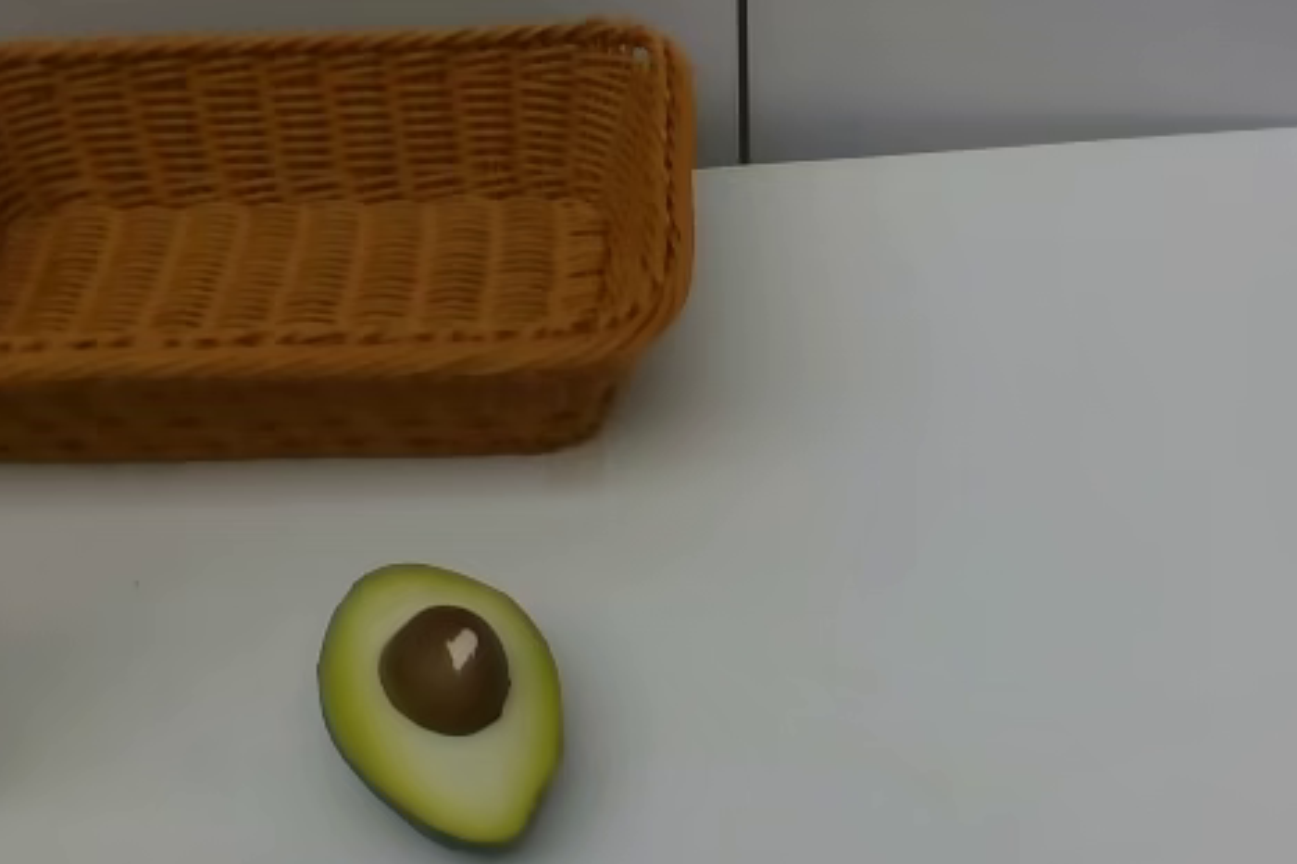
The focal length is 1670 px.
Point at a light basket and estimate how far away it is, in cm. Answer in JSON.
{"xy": [245, 395], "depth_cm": 53.1}
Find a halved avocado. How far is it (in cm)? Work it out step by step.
Location: (445, 701)
Edges: (322, 642), (558, 760)
Span in the image = √((558 − 322)² + (760 − 642)²) = 264 px
Physical span ≈ 7.3 cm
Depth = focal length × physical span / span in the image = 1670 × 7.3 / 264 = 46.2 cm
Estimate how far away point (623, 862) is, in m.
0.452
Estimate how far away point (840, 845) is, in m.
0.450
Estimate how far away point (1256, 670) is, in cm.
48.2
